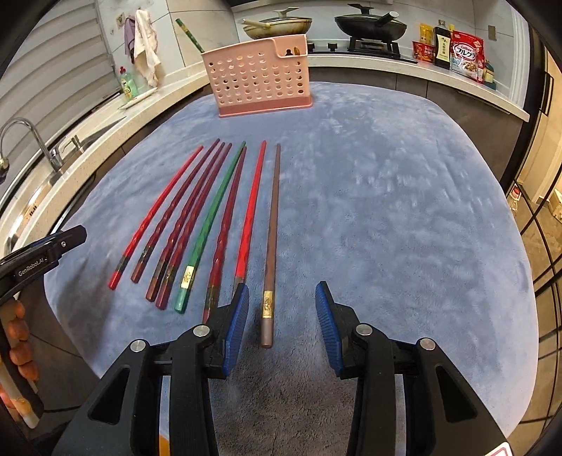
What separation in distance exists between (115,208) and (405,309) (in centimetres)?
36.1

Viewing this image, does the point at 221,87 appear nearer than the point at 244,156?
No

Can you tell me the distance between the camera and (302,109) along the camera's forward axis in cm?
34.5

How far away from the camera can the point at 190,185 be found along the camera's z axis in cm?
24.4

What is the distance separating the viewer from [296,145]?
0.865 feet

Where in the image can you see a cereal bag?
(467, 56)

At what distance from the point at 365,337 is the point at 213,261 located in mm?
133

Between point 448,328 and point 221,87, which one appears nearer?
point 448,328

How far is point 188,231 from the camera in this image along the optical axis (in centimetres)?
19.4

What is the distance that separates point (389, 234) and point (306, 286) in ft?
0.273

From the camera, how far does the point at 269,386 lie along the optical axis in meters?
0.112

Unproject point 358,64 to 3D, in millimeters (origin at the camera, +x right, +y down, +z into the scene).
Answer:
(250, -563, 516)

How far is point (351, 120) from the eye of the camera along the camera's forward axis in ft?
0.974

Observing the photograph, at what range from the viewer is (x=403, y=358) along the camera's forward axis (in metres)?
0.066

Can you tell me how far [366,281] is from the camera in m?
0.147

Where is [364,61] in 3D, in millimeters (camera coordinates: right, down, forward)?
(268, -570, 500)

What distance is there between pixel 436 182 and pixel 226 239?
231 mm

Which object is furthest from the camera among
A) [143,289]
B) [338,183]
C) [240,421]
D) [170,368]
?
[338,183]
